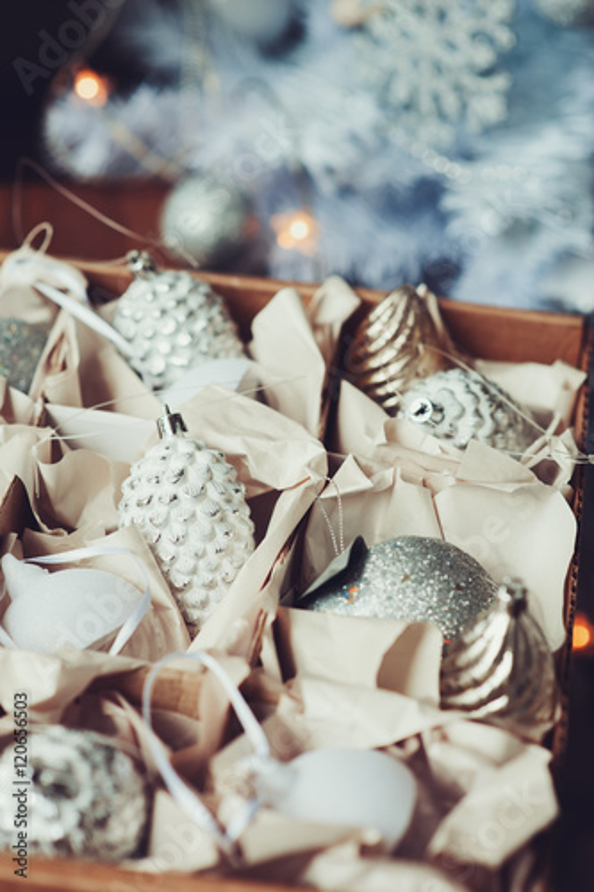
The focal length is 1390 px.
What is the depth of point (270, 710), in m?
0.50
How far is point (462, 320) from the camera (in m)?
0.69
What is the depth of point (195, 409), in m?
0.60
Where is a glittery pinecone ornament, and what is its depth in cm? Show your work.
Location: (189, 518)
Endpoints: (165, 407), (213, 609)
Apparent size = sqrt((213 - 165)^2 + (609 - 407)^2) = 208 px
True size: about 8.1 cm
Depth = focal length * true size / apparent size = 1390 * 8.1 / 208 = 54.1 cm
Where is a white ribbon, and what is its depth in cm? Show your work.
Location: (172, 775)
Endpoints: (189, 653), (227, 855)
Apparent size = sqrt((227 - 189)^2 + (855 - 653)^2) = 206 px
True size: about 6.5 cm
Depth = focal length * true size / apparent size = 1390 * 6.5 / 206 = 43.9 cm
